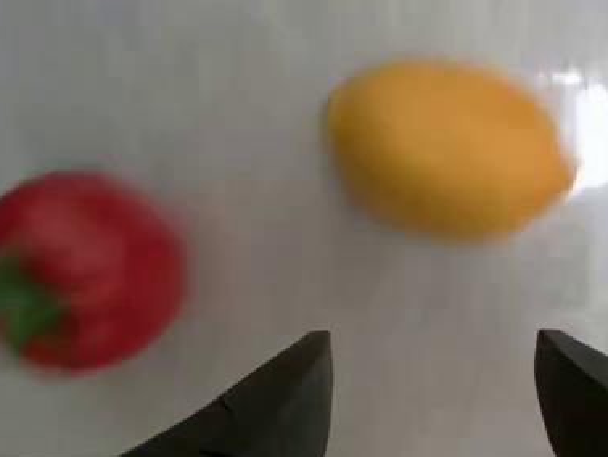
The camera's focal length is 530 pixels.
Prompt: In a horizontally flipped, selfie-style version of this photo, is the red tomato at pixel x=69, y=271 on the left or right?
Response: right

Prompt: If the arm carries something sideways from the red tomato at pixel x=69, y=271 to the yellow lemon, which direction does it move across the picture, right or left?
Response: right

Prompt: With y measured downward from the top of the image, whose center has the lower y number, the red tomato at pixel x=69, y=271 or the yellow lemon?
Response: the yellow lemon

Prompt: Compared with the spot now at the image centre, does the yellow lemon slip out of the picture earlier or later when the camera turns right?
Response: later

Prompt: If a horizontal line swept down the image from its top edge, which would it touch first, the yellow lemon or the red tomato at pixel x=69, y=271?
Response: the yellow lemon

